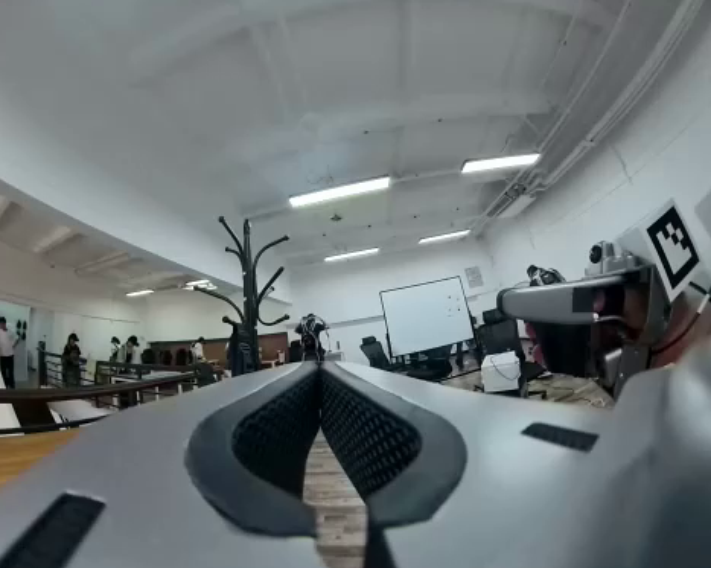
Input: Tell me the distance from the viewpoint to the spot at pixel (388, 331).
Output: 3.11 m.
Input: From the spot at pixel (248, 166), how far is the spot at pixel (325, 300)?
Output: 3.65 m.
Input: Can the camera see the rack right now? True or false?
Output: True.
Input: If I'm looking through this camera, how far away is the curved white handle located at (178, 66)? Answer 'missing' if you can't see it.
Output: missing
